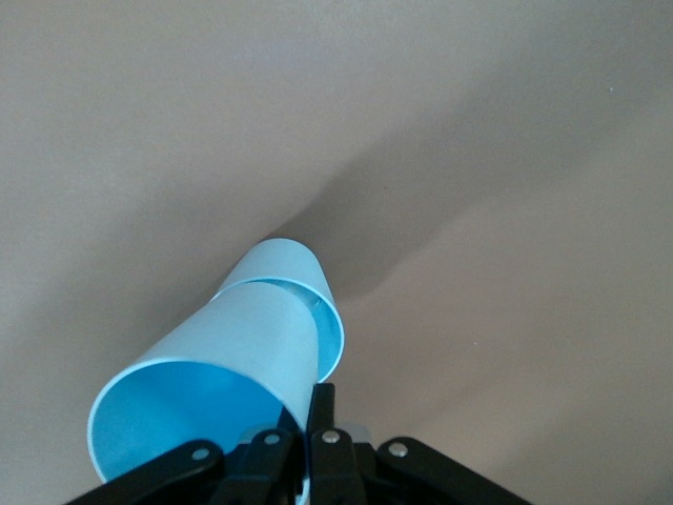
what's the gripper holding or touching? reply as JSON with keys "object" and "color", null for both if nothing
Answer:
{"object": "cup", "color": "light blue"}
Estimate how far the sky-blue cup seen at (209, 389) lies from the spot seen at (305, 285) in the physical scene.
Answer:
2.7 in
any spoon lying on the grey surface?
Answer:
No, no spoon there.
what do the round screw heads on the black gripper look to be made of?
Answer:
They look like metal.
